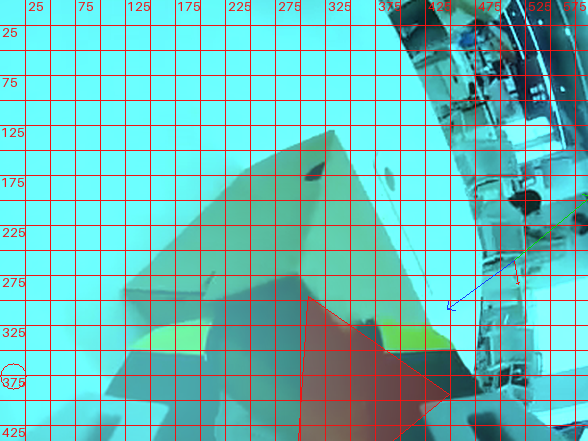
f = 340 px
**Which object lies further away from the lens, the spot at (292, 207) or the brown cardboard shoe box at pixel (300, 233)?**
spot at (292, 207)

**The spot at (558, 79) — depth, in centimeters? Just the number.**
464.3

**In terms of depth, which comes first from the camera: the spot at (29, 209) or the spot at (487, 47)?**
spot at (29, 209)

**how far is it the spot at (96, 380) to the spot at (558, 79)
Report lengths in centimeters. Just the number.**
742.4

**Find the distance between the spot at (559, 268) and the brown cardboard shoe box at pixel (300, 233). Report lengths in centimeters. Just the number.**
616.5

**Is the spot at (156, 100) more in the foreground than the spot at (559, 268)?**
yep

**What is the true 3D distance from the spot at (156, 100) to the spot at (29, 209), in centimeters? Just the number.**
12.4

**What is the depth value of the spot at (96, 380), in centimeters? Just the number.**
15.8

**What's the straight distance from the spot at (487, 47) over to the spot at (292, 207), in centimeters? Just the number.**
653.9

